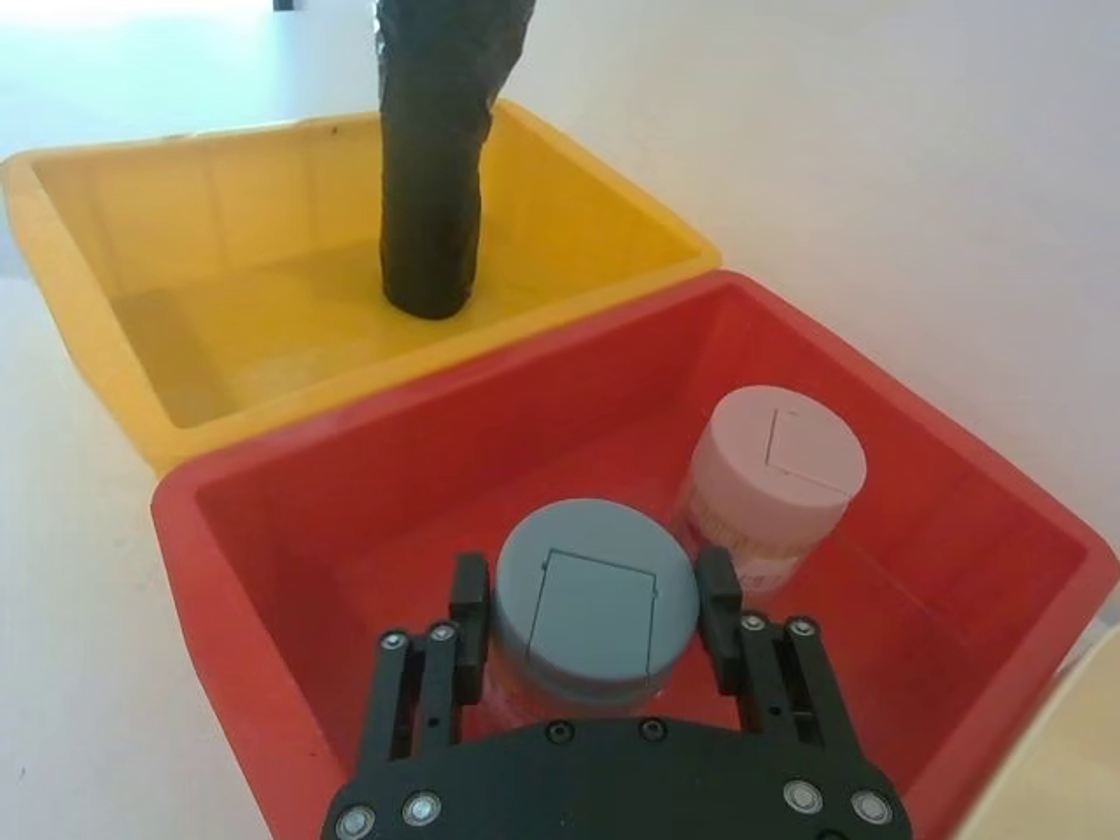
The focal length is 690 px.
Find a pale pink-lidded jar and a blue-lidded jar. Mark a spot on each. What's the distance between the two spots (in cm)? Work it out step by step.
Pale pink-lidded jar: at (772, 471), depth ~ 19.8 cm
Blue-lidded jar: at (594, 606), depth ~ 16.2 cm
Gap across the image ~ 6.0 cm
Depth gap = 19.8 - 16.2 = 3.6 cm
Total distance = sqrt(gap across the image**2 + depth gap**2) = sqrt(6.0**2 + 3.6**2) = 7.0 cm
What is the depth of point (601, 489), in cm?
28.3
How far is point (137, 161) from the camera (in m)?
0.283
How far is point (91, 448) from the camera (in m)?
0.255
